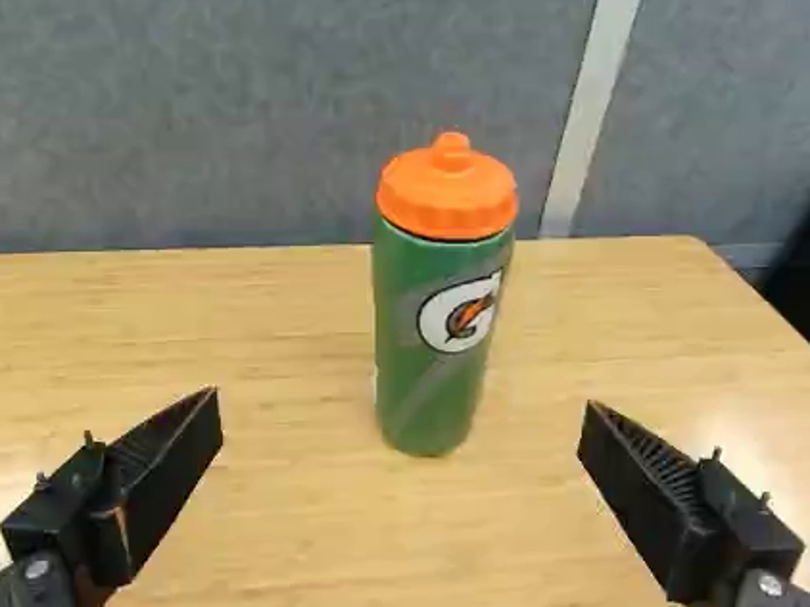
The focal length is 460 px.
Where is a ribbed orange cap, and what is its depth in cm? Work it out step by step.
Location: (448, 189)
Opposite edges: (379, 185), (515, 185)
Span in pixels = 515 - 379 = 136 px
Real span ≈ 6.5 cm
Depth = focal length · real span / span in pixels = 460 · 6.5 / 136 = 22.0 cm
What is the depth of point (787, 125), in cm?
52.4
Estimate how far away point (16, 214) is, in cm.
50.1
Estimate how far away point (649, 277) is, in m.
0.508
